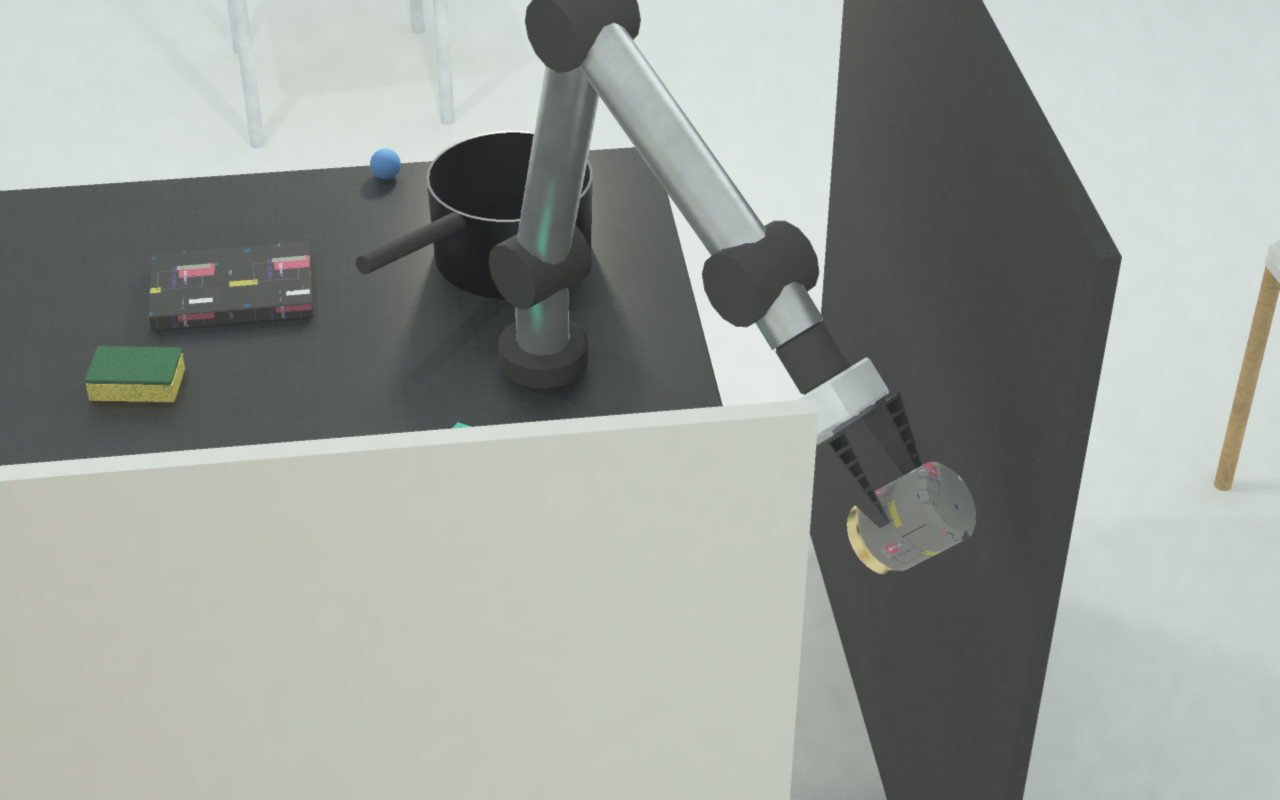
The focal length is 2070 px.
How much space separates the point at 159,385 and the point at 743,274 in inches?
28.86

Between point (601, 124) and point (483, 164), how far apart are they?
1593mm

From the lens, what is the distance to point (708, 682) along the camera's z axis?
2027mm

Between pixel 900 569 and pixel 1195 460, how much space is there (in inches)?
58.79

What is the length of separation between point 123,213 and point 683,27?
2.059 metres

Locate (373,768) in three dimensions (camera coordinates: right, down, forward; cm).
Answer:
(-26.3, 36.4, 204.1)

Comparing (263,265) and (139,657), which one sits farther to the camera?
(263,265)

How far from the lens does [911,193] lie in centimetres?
239.5

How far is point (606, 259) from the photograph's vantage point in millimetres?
2552

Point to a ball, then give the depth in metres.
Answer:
(385, 163), 2.663 metres

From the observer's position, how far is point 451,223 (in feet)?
7.904

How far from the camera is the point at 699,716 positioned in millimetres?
2057

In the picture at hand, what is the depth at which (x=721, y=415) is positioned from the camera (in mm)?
1824

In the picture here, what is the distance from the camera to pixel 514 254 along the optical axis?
7.390 ft

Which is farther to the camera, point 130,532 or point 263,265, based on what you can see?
point 263,265

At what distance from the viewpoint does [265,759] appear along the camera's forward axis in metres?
2.012

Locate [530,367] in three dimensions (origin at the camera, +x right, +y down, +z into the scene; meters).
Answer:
(-0.123, -0.037, 2.333)

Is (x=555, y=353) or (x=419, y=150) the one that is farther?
(x=419, y=150)
